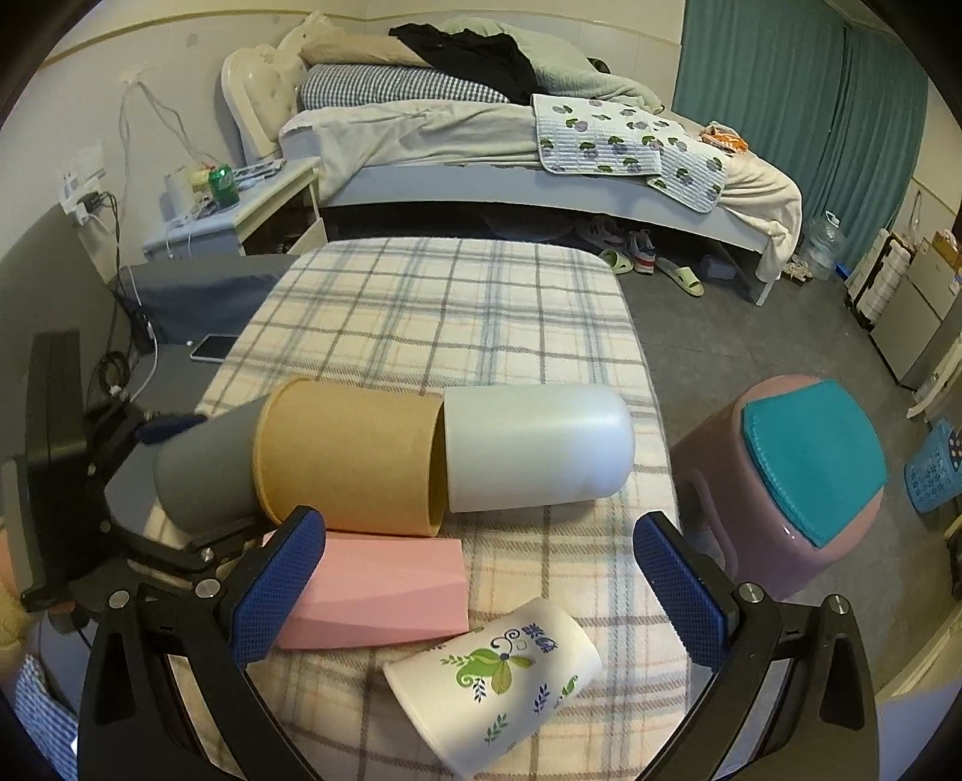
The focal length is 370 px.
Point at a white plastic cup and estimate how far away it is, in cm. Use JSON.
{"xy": [534, 448], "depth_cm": 17.7}
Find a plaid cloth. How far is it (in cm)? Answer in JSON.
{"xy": [445, 307], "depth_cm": 34.4}
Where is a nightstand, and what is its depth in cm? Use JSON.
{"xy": [241, 211], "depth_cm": 64.5}
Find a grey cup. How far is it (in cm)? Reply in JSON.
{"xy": [205, 466], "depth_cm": 15.5}
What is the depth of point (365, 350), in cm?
30.6
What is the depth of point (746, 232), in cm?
100.7
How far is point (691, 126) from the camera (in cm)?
132.4
